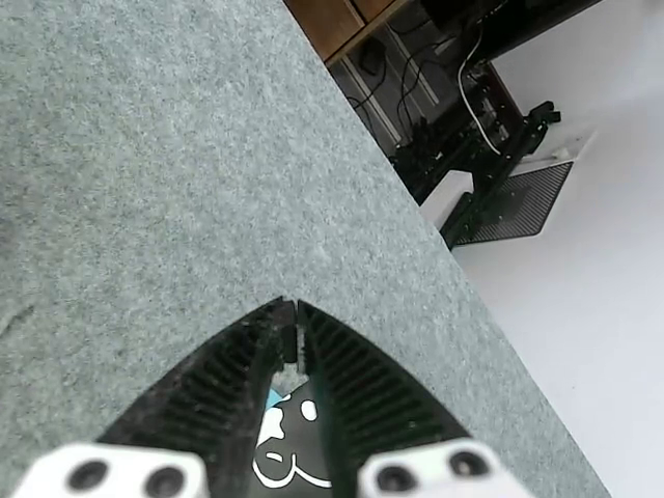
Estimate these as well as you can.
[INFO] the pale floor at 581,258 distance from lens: 0.932 metres
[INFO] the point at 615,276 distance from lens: 0.843 metres
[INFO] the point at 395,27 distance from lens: 1.467 metres
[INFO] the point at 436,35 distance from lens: 1.561 metres
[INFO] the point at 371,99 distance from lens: 1.386 metres
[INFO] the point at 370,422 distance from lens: 0.091 metres
